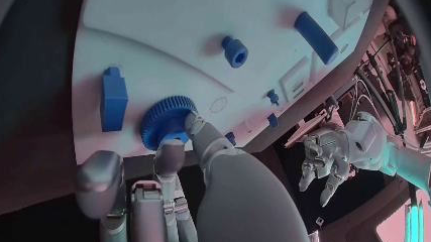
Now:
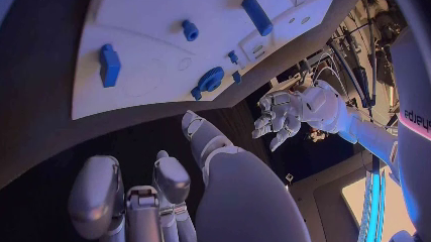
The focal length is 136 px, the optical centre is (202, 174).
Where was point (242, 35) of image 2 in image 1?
[287, 68]
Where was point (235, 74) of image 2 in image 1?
[271, 116]
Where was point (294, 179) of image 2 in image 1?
[324, 223]
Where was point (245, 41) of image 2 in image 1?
[288, 77]
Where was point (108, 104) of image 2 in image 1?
[122, 150]
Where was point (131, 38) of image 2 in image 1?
[147, 61]
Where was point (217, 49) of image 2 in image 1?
[258, 87]
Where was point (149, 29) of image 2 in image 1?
[172, 44]
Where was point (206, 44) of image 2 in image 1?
[247, 79]
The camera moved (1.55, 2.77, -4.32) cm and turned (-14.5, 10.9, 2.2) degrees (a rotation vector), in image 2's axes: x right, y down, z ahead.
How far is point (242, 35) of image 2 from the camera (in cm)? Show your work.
Match in image 1: (287, 68)
Lens distortion: too large to triangulate
Estimated depth: about 17.1 cm
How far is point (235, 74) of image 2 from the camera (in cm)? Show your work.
Match in image 1: (271, 116)
Lens distortion: too large to triangulate
Estimated depth: about 30.2 cm
